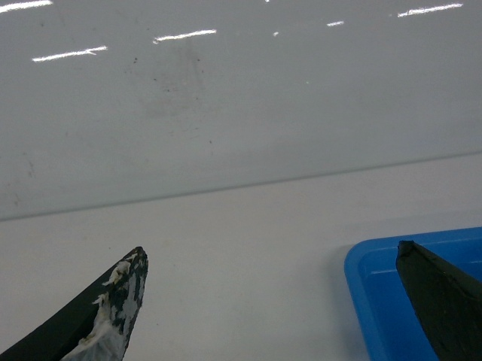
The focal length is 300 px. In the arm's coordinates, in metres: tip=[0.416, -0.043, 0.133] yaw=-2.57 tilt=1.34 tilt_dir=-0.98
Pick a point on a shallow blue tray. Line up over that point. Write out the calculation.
Shallow blue tray: pixel (364, 261)
Spot straight below the gripper: below the image
Offset right in the image ≈ 0.085 m
Offset up in the image ≈ 0.107 m
Image right, in the arm's axes = (cos(yaw), sin(yaw)) = (cos(-2.57), sin(-2.57)) = (-0.841, -0.541)
Image up, in the arm's axes = (-sin(yaw), cos(yaw)) = (0.541, -0.841)
Move = offset right · image right + offset up · image up = 0.085 · (-0.841, -0.541) + 0.107 · (0.541, -0.841) = (-0.014, -0.136) m
Target = tip + move = (0.416, -0.043) + (-0.014, -0.136) = (0.402, -0.179) m
Distance to move = √((-0.014)² + (-0.136)²) = 0.137 m
Lined up already (within 0.02 m)? 0.137 ≥ 0.02, so no
